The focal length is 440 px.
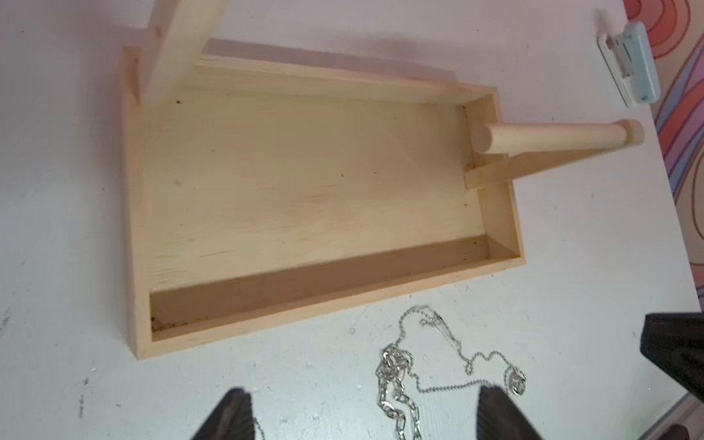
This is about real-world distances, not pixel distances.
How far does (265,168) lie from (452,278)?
158mm

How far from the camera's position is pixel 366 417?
0.326m

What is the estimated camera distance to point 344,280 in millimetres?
324

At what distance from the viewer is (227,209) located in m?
0.285

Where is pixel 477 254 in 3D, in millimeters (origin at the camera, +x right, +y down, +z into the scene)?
(113, 27, 398)

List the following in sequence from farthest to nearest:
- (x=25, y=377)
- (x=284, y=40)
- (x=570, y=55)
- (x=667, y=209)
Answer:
(x=667, y=209), (x=570, y=55), (x=284, y=40), (x=25, y=377)

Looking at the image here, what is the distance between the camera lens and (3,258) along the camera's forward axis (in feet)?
0.738

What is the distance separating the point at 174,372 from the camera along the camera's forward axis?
26.2cm

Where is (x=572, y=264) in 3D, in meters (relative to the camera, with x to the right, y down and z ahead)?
(0.240, 0.043, 0.478)

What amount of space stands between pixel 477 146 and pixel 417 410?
21.5 cm

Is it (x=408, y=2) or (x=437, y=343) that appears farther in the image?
(x=408, y=2)

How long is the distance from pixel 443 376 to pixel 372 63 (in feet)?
0.816

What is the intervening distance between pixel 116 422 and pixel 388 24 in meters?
0.333

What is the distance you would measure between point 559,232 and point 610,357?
0.143m

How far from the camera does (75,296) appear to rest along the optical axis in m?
0.240

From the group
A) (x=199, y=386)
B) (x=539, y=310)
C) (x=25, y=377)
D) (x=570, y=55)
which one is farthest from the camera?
(x=570, y=55)

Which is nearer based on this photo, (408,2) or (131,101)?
(131,101)

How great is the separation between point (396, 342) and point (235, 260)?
139 millimetres

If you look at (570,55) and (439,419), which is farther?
(570,55)

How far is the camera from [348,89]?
1.049 ft

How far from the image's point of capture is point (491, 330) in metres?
0.401

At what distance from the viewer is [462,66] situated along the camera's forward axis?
0.423 metres

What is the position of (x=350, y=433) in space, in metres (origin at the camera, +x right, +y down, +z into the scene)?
(-0.001, 0.135, 0.318)
